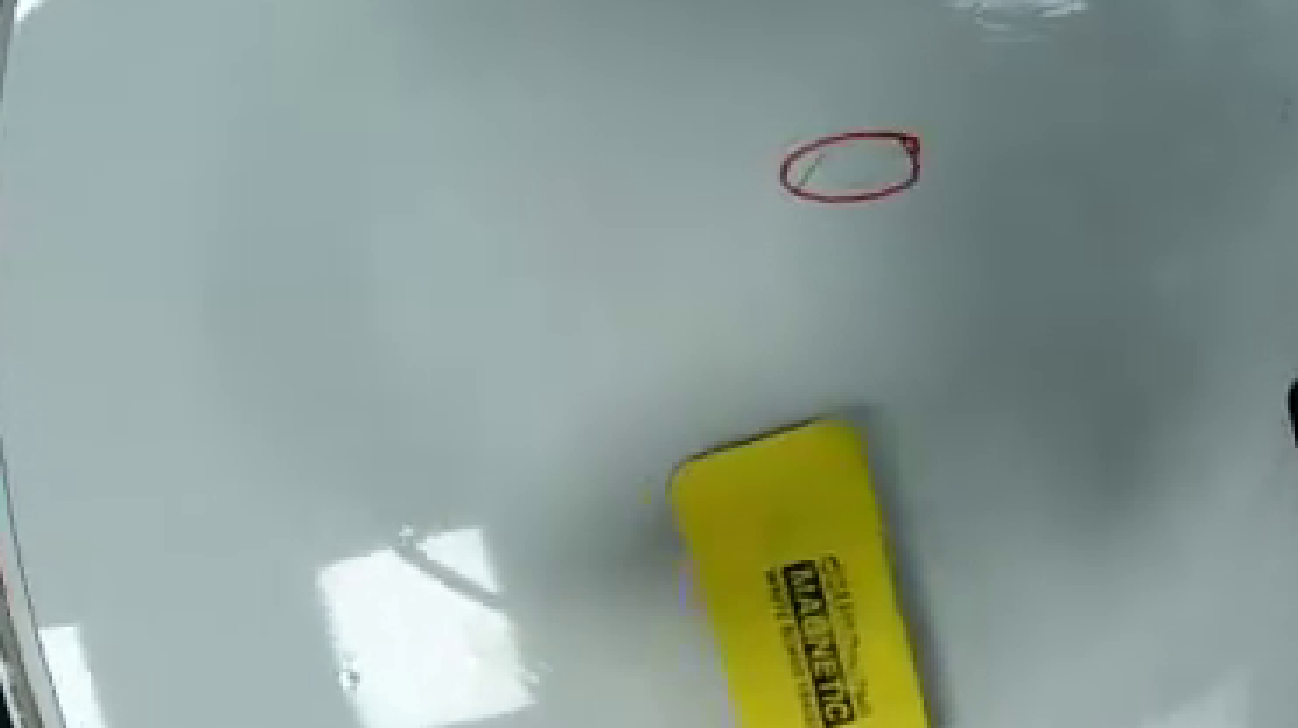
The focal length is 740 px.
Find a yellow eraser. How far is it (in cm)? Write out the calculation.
Location: (778, 516)
Endpoints: (723, 656), (898, 606)
Apparent span = √((898 - 723)² + (656 - 606)²) = 182 px
Actual span ≈ 4.7 cm
Depth = focal length × actual span / apparent span = 740 × 4.7 / 182 = 19.1 cm
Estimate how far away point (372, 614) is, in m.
0.210
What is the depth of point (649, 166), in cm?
20.6
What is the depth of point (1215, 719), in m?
0.202
